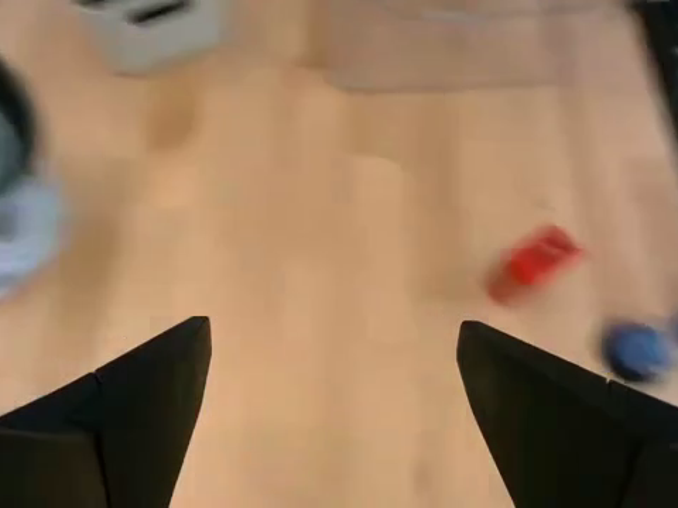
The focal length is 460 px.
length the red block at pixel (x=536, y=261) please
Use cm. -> I'd say 7.1cm.
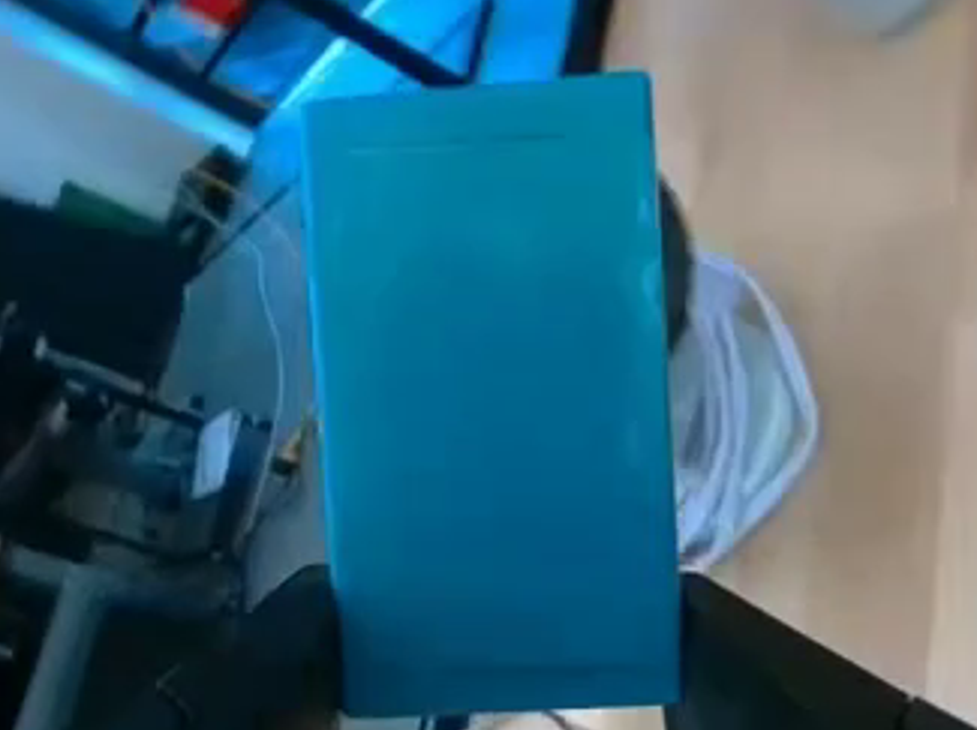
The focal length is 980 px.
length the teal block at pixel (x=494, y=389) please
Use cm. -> I'd say 6.0cm.
